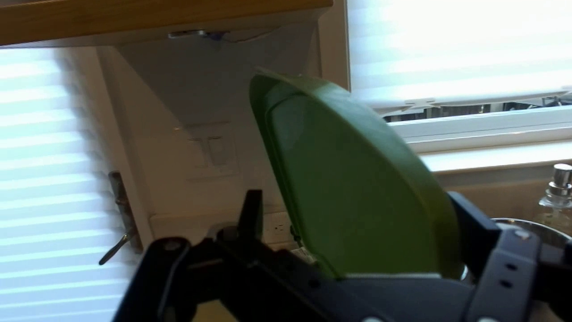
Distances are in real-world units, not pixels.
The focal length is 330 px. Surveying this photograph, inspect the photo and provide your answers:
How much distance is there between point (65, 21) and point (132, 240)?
619 mm

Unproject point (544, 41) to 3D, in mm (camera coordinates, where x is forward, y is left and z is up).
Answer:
(672, -523, 246)

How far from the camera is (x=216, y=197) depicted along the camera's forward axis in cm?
77.6

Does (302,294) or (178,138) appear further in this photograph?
(178,138)

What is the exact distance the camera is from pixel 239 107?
697mm

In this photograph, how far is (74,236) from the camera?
0.852 meters

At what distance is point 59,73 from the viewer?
0.695 meters

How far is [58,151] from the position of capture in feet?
2.505

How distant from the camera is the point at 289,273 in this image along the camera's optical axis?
88 millimetres

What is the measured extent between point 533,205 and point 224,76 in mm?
705

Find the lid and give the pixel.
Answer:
[357,170]

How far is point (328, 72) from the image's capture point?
63.6cm

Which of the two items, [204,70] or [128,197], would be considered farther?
[128,197]

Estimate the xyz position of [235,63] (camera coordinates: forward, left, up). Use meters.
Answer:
(0.665, 0.108, 0.199)

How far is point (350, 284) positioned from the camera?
0.094 meters

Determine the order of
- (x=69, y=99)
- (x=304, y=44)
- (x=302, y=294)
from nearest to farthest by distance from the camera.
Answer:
(x=302, y=294)
(x=304, y=44)
(x=69, y=99)

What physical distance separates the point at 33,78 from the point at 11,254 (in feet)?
1.632

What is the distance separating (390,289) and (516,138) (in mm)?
810
